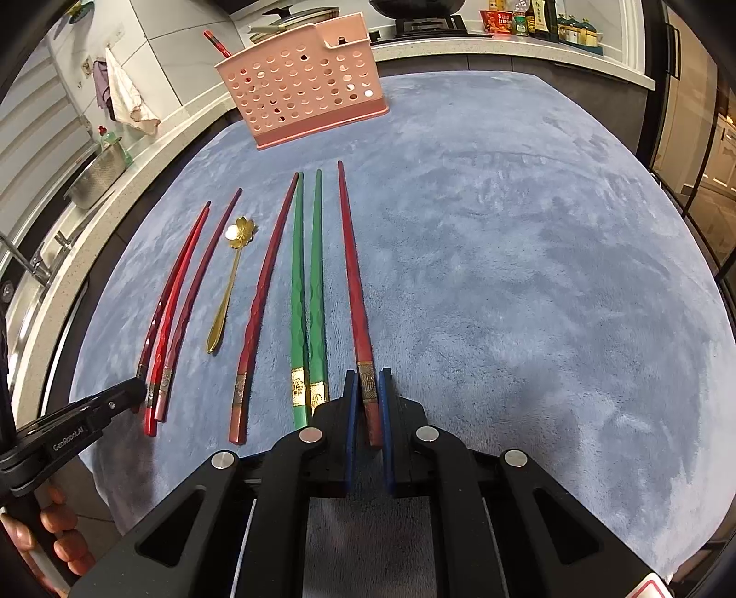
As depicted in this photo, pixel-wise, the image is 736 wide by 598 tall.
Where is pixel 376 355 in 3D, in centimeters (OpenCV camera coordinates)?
(0.3, 2.2, 13.6)

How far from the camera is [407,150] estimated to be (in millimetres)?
228

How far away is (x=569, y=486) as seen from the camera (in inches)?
3.13

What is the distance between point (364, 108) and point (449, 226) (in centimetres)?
23.5

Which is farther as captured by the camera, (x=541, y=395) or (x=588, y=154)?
(x=588, y=154)

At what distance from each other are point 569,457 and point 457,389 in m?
0.062

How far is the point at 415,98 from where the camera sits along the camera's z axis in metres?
0.306

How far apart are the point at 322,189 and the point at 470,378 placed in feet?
0.622

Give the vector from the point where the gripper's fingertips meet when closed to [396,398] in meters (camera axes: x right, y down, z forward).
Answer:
(0.008, -0.006, -0.035)

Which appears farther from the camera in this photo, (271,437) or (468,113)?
(468,113)

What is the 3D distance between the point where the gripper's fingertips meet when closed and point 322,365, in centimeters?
2.8

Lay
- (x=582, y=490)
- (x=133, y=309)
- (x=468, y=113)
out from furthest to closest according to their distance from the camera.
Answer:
(x=468, y=113) > (x=133, y=309) > (x=582, y=490)

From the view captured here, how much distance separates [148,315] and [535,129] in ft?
1.385

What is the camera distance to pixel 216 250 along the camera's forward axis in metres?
0.221

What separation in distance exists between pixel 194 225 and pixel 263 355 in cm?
19.9

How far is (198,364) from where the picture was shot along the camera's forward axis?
0.533 feet

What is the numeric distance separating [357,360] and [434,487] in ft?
0.265

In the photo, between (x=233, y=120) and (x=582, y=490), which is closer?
(x=582, y=490)

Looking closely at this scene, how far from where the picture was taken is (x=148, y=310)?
0.212 meters

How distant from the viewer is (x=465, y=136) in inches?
8.83

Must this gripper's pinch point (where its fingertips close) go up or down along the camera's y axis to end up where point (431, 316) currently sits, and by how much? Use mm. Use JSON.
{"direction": "up", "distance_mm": 33}

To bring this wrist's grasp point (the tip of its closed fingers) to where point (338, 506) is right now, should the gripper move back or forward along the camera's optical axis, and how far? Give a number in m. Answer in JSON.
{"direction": "back", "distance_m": 0.028}

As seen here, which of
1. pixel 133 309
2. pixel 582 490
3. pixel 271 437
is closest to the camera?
pixel 582 490

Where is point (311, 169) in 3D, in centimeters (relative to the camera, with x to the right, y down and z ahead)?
(-5.7, -13.5, 25.0)

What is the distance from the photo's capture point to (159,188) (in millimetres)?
439

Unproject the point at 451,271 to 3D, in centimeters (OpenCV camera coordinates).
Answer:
(4.5, -2.1, 15.0)

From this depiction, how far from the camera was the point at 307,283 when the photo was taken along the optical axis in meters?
0.172
